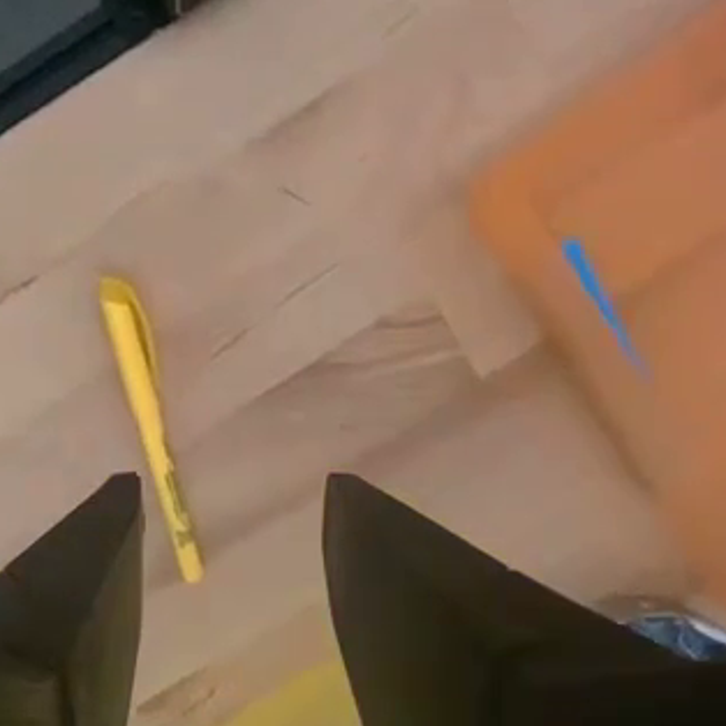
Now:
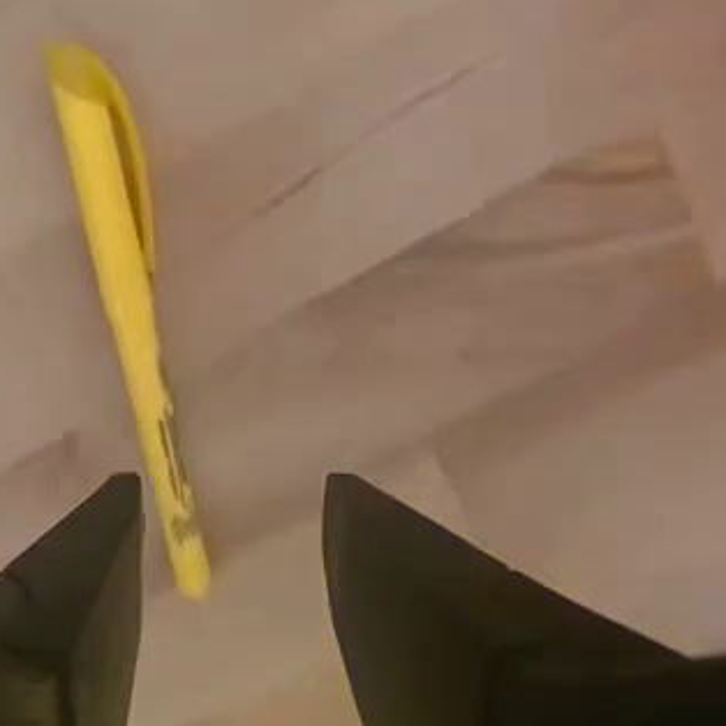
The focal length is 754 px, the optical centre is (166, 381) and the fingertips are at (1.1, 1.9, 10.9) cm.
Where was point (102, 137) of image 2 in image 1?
[126, 321]
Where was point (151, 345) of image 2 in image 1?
[159, 430]
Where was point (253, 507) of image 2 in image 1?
[226, 523]
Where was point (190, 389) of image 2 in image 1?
[183, 455]
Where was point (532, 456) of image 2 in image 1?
[392, 483]
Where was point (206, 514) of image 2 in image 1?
[198, 529]
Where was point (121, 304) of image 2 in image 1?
[141, 408]
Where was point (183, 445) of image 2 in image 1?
[181, 488]
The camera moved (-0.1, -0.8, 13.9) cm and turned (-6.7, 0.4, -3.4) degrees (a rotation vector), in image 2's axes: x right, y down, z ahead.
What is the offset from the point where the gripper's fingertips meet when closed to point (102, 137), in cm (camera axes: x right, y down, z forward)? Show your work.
Same point in image 1: (126, 321)
Lens distortion: small
With the camera's turn undone = (126, 321) rotated by (6.7, -0.4, 3.4) degrees = (126, 229)
Shift in y = 229 − 137 = 92 px
Pixels from centre = 229 − 381 = -152 px
Depth = (focal length × move down − pixels from centre × move ahead) ÷ shift = (754 × (-0.8) − (-152) × 13.9) ÷ 92 = (-603.2 − (-2112.8)) ÷ 92 = 1509.6 ÷ 92 = 16.4 cm
Right of the camera = (x − centre x) × depth ÷ focal length = (102 − 166) × 16.4 ÷ 754 = -1.4 cm
Down from the camera = (y − centre y) × depth ÷ focal length = (137 − 381) × 16.4 ÷ 754 = -5.3 cm
From the fingertips = (right, down, depth) − fingertips = (-1.4, -5.3, 16.4) − (1.1, 1.9, 10.9) = (-2.5, -7.2, 5.5) cm
Between the fingers? no
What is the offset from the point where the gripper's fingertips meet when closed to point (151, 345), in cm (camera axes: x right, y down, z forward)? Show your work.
Same point in image 1: (159, 430)
Lens distortion: small
With the camera's turn undone = (159, 430) rotated by (6.7, -0.4, 3.4) degrees = (153, 341)
Shift in y = 341 − 345 = -4 px, too small to triangulate
Depth by eye ≈ 18.1 cm
Right of the camera = (x − centre x) × depth ÷ focal length = (151 − 166) × 18.1 ÷ 754 = -0.4 cm
Down from the camera = (y − centre y) × depth ÷ focal length = (345 − 381) × 18.1 ÷ 754 = -0.9 cm
From the fingertips = (right, down, depth) − fingertips = (-0.4, -0.9, 18.1) − (1.1, 1.9, 10.9) = (-1.5, -2.8, 7.2) cm
Between the fingers? no
